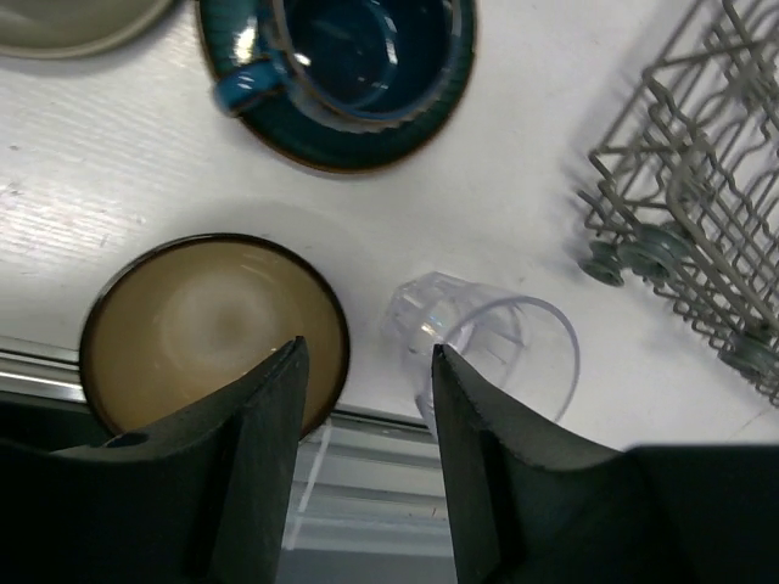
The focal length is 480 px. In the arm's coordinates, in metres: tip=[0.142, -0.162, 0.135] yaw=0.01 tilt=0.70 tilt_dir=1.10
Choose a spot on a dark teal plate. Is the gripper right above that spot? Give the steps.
Dark teal plate: pixel (293, 134)
Going straight down, the gripper lands at: (316, 294)
Offset right in the image ≈ 0.000 m
Offset up in the image ≈ 0.071 m
Image right, in the arm's axes = (cos(yaw), sin(yaw)) = (cos(0.01), sin(0.01)) = (1.000, 0.010)
Image up, in the arm's axes = (-sin(yaw), cos(yaw)) = (-0.010, 1.000)
Move = offset right × image right + offset up × image up = 0.000 × (1.000, 0.010) + 0.071 × (-0.010, 1.000) = (-0.001, 0.071) m
Target = tip + move = (0.142, -0.162) + (-0.001, 0.071) = (0.141, -0.091) m
Distance to move = √((-0.001)² + 0.071²) = 0.071 m
Lined up (within 0.02 m)? 0.071 ≥ 0.02, so no
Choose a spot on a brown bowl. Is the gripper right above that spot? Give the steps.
Brown bowl: pixel (196, 310)
Going straight down, the gripper lands at: (316, 294)
Offset right in the image ≈ -0.053 m
Offset up in the image ≈ -0.015 m
Image right, in the arm's axes = (cos(yaw), sin(yaw)) = (cos(0.01), sin(0.01)) = (1.000, 0.010)
Image up, in the arm's axes = (-sin(yaw), cos(yaw)) = (-0.010, 1.000)
Move = offset right × image right + offset up × image up = -0.053 × (1.000, 0.010) + (-0.015) × (-0.010, 1.000) = (-0.053, -0.016) m
Target = tip + move = (0.142, -0.162) + (-0.053, -0.016) = (0.089, -0.178) m
Distance to move = √((-0.053)² + (-0.016)²) = 0.055 m
Lined up (within 0.02 m)? 0.055 ≥ 0.02, so no
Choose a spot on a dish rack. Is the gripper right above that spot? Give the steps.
Dish rack: pixel (712, 122)
Going straight down, the gripper lands at: (316, 294)
Offset right in the image ≈ 0.293 m
Offset up in the image ≈ 0.088 m
Image right, in the arm's axes = (cos(yaw), sin(yaw)) = (cos(0.01), sin(0.01)) = (1.000, 0.010)
Image up, in the arm's axes = (-sin(yaw), cos(yaw)) = (-0.010, 1.000)
Move = offset right × image right + offset up × image up = 0.293 × (1.000, 0.010) + 0.088 × (-0.010, 1.000) = (0.292, 0.091) m
Target = tip + move = (0.142, -0.162) + (0.292, 0.091) = (0.434, -0.071) m
Distance to move = √(0.292² + 0.091²) = 0.306 m
Lined up (within 0.02 m)? 0.306 ≥ 0.02, so no
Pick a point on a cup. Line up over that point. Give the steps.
Cup: pixel (363, 66)
Going straight down, the gripper lands at: (316, 294)
Offset right in the image ≈ 0.037 m
Offset up in the image ≈ 0.106 m
Image right, in the arm's axes = (cos(yaw), sin(yaw)) = (cos(0.01), sin(0.01)) = (1.000, 0.010)
Image up, in the arm's axes = (-sin(yaw), cos(yaw)) = (-0.010, 1.000)
Move = offset right × image right + offset up × image up = 0.037 × (1.000, 0.010) + 0.106 × (-0.010, 1.000) = (0.036, 0.106) m
Target = tip + move = (0.142, -0.162) + (0.036, 0.106) = (0.178, -0.056) m
Distance to move = √(0.036² + 0.106²) = 0.112 m
Lined up already (within 0.02 m)? 0.112 ≥ 0.02, so no
